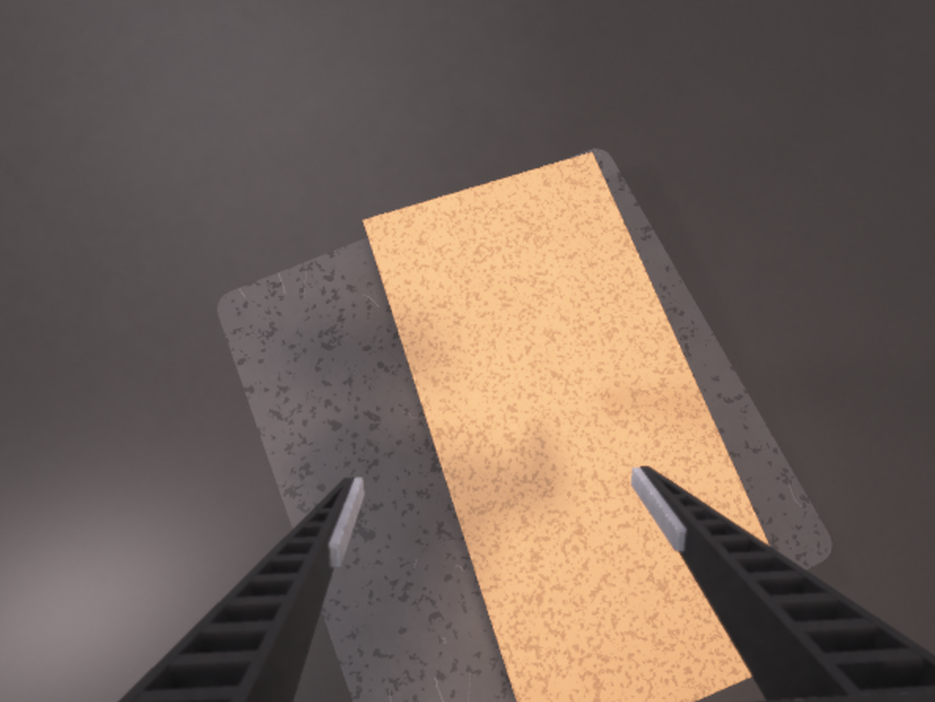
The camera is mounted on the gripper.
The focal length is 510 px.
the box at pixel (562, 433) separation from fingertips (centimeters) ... 10.2
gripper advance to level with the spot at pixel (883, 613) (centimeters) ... 9.4
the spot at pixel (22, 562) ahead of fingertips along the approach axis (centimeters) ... 11.6
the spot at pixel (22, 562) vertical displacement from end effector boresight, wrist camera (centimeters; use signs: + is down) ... 10.3
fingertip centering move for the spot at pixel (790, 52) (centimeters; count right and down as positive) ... (22.6, -18.6)
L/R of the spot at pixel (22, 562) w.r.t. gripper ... left
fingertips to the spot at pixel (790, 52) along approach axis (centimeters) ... 25.5
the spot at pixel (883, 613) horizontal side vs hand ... right
